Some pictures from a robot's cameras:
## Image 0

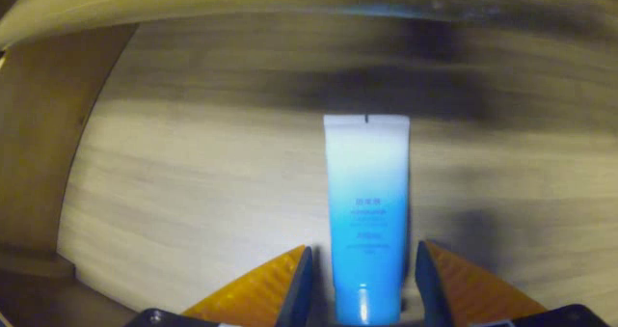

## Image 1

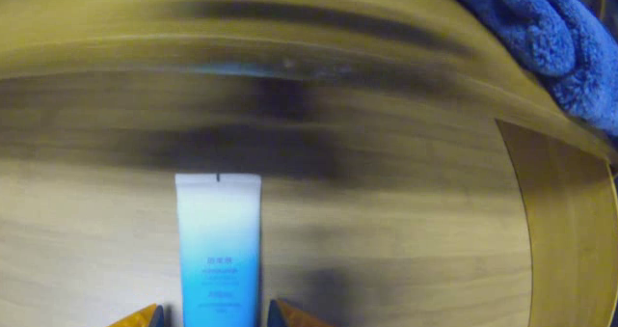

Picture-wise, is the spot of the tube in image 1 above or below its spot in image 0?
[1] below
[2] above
1
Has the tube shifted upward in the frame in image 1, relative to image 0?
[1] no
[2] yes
1
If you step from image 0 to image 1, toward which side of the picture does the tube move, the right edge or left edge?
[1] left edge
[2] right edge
1
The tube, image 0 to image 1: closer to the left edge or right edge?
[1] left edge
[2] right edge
1
